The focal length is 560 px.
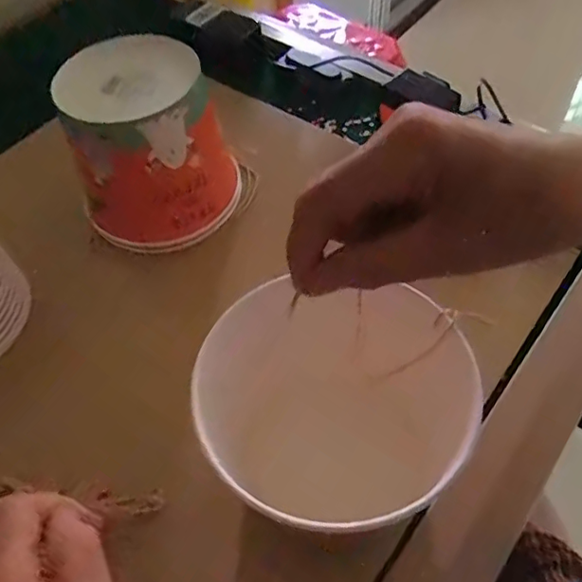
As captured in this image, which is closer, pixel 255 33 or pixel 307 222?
pixel 307 222

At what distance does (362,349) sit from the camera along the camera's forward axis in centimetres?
36.9

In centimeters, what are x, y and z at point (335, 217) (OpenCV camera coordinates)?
(1.8, -3.0, 22.8)

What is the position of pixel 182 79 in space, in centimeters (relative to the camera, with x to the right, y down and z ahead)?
(-9.7, -18.9, 50.2)

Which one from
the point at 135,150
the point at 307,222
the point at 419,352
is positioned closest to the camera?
the point at 307,222

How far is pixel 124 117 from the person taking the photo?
0.465 meters

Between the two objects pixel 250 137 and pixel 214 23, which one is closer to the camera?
pixel 250 137

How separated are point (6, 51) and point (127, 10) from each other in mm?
188

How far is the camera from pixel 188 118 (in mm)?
494

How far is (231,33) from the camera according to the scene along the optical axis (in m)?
0.726

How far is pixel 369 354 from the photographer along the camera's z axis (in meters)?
0.370

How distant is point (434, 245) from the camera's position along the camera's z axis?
0.230 meters

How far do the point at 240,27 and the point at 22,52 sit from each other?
0.344m

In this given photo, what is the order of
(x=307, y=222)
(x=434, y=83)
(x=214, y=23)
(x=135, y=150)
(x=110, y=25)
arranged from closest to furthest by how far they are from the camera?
(x=307, y=222) → (x=135, y=150) → (x=434, y=83) → (x=214, y=23) → (x=110, y=25)

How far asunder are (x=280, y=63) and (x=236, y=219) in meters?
0.255

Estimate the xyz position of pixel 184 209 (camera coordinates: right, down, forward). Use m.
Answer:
(-0.100, -0.077, 0.529)

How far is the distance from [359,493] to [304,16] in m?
0.988

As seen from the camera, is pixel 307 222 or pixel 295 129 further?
pixel 295 129

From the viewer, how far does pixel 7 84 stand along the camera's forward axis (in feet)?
2.712

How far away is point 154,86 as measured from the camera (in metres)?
0.497

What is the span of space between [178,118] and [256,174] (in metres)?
0.157

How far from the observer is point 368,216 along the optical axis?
22.8cm

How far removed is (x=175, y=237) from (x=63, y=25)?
472 millimetres
